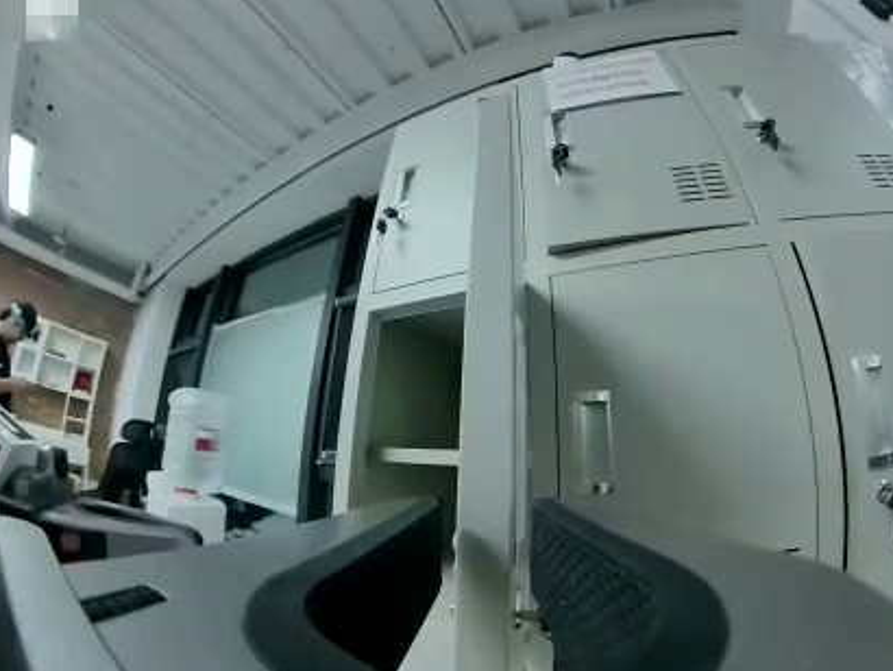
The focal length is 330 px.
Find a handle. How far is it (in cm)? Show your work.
Pixel: (593, 404)
Edges: (592, 390), (597, 493)
Size in pixels = sqrt((597 - 592)^2 + (493 - 390)^2) = 103 px
Actual size: about 10.6 cm
Distance from the camera = focal length * actual size / size in pixels = 330 * 10.6 / 103 = 34.0 cm
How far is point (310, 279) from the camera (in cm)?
208.3
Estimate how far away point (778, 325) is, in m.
0.29
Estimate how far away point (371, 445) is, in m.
0.48
